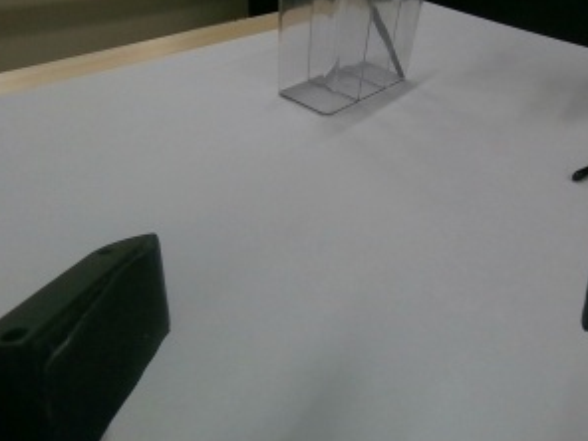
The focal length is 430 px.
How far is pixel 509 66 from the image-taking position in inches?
18.32

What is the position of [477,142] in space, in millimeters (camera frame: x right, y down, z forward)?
(148, -63, 335)

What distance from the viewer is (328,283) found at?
0.219 m

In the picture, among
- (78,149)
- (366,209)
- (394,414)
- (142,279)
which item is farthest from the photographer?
(78,149)

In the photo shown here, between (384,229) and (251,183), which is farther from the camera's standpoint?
(251,183)

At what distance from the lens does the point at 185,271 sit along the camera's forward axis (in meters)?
0.222

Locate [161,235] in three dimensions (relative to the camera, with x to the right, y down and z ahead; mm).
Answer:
(-71, 8, 241)

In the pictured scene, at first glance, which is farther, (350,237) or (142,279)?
(350,237)

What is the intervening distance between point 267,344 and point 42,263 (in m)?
0.121

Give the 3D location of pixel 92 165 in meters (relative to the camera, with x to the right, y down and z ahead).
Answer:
(-0.128, -0.035, 0.287)

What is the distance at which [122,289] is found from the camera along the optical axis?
0.075 m

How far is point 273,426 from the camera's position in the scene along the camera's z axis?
0.164m

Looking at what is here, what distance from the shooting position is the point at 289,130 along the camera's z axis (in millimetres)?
333

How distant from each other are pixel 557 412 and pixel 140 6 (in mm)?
1716

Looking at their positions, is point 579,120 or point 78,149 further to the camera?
point 579,120

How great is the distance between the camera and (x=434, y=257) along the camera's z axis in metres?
0.235

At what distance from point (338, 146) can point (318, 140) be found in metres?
0.016

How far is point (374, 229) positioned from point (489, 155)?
0.448 ft

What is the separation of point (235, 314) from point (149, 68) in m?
0.292

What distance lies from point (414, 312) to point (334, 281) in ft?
0.140

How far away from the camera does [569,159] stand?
32.1 centimetres

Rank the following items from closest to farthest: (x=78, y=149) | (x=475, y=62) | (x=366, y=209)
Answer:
(x=366, y=209)
(x=78, y=149)
(x=475, y=62)

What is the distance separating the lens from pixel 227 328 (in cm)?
19.7
